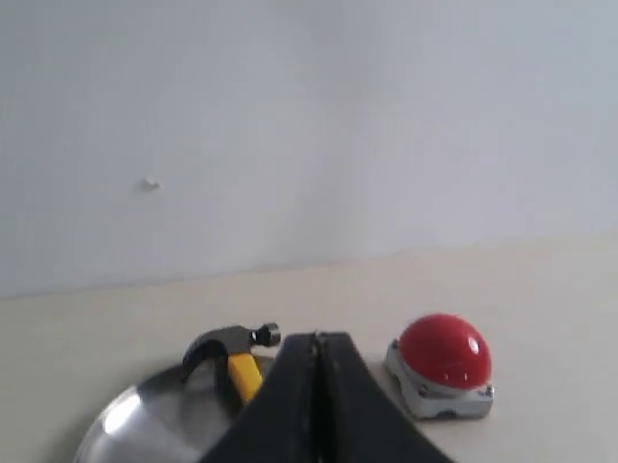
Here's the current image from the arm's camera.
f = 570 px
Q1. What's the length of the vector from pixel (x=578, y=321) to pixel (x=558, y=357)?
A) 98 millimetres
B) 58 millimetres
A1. A)

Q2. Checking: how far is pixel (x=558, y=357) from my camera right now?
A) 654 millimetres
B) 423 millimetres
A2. A)

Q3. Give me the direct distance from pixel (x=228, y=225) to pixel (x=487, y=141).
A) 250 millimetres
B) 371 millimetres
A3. B)

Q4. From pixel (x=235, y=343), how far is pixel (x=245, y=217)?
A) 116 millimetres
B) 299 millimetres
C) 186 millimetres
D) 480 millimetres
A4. C)

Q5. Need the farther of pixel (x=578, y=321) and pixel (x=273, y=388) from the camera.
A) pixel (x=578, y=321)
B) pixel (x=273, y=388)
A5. A)

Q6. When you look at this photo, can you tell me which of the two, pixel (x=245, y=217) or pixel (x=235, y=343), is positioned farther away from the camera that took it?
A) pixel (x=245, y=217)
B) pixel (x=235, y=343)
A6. A)

